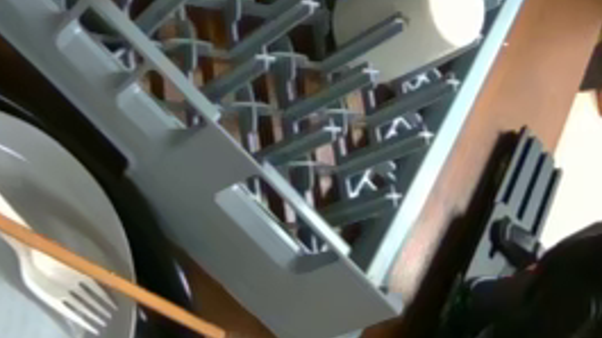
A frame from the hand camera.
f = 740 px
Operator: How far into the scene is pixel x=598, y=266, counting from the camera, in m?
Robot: about 0.429m
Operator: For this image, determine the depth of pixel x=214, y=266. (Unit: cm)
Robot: about 43.2cm
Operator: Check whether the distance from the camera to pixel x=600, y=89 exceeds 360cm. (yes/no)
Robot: no
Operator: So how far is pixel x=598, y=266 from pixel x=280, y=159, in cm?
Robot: about 20.2cm
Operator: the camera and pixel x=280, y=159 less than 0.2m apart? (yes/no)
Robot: no
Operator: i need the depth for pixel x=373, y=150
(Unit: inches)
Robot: about 20.1in
